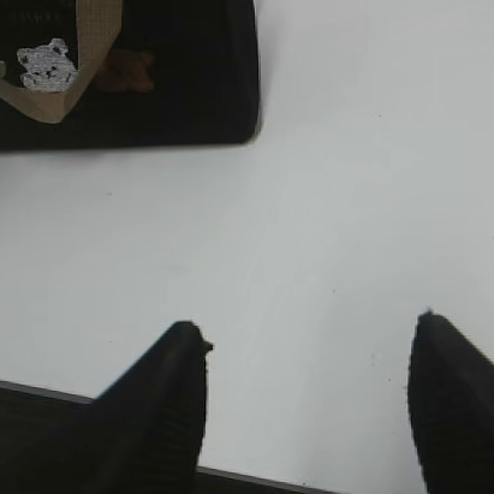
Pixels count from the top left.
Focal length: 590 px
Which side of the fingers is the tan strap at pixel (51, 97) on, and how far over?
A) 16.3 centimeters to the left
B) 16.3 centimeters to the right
A)
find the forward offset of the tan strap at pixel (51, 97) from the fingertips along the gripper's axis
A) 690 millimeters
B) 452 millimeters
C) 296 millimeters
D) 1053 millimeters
C)
